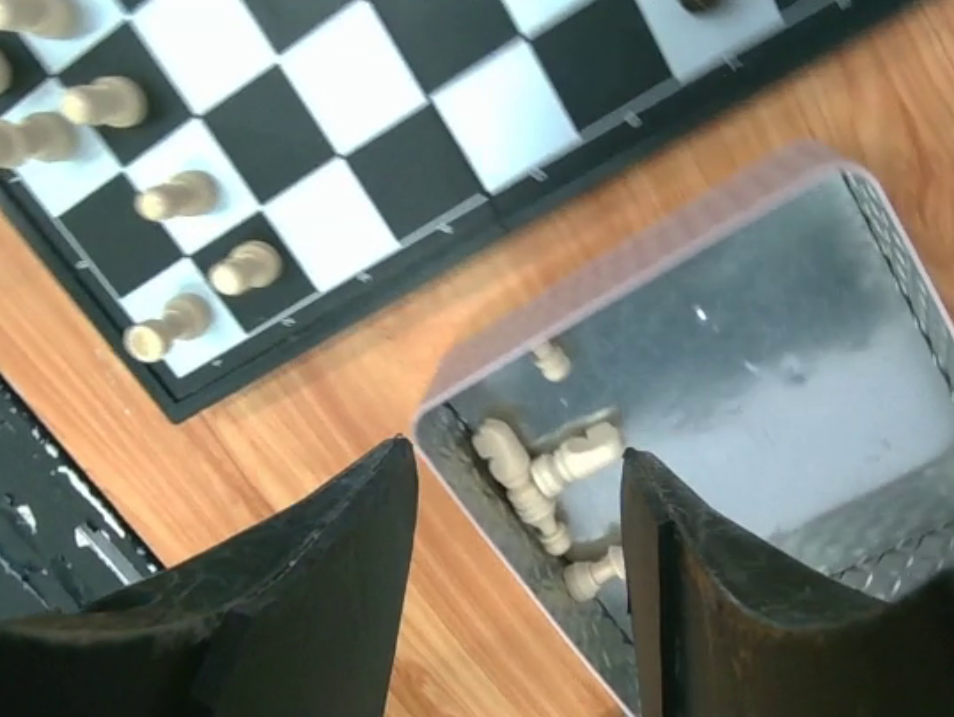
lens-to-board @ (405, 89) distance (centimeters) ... 24.6
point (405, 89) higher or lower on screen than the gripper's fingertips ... higher
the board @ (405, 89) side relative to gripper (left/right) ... left
